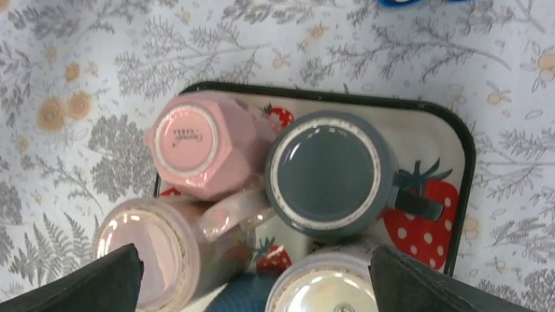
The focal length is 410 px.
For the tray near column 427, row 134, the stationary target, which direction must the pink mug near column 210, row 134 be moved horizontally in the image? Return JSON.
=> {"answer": "right"}
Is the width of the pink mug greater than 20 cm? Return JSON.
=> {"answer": false}
